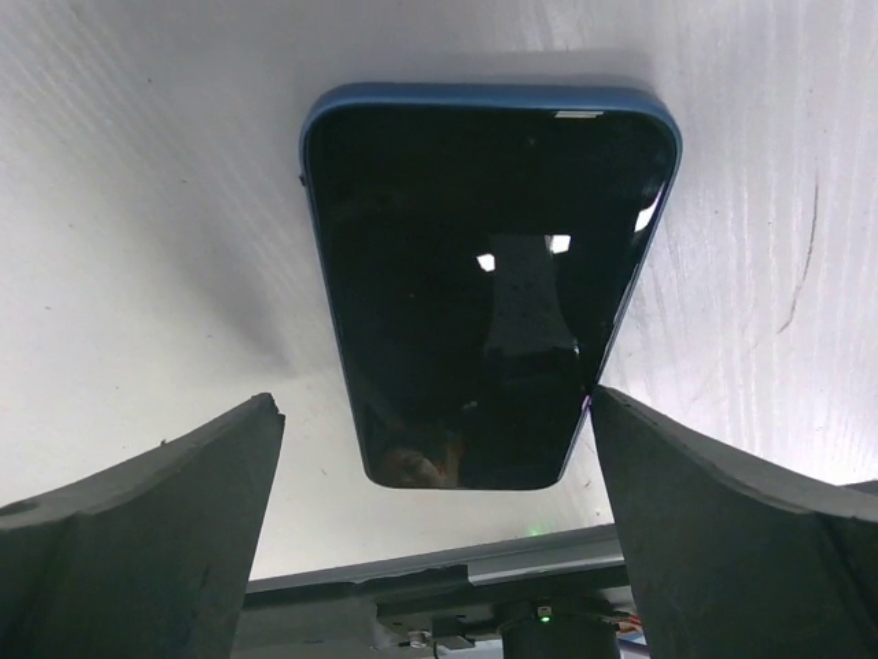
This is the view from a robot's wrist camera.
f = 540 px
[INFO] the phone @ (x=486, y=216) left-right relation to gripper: right
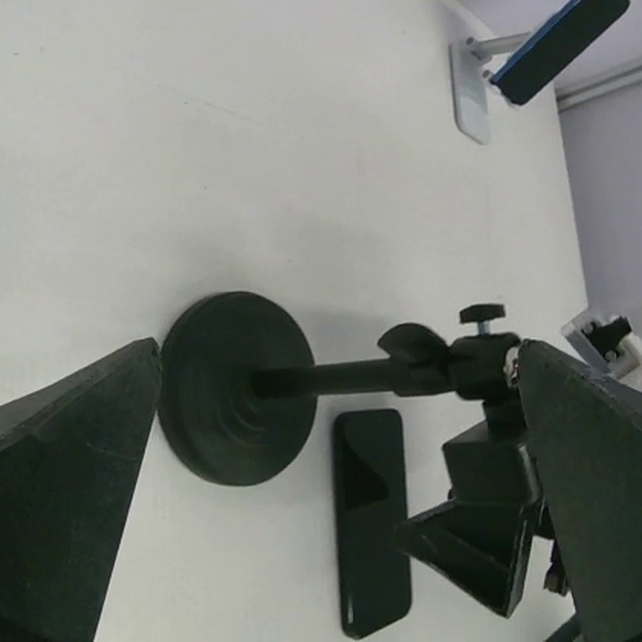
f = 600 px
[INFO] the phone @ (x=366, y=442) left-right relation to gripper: right
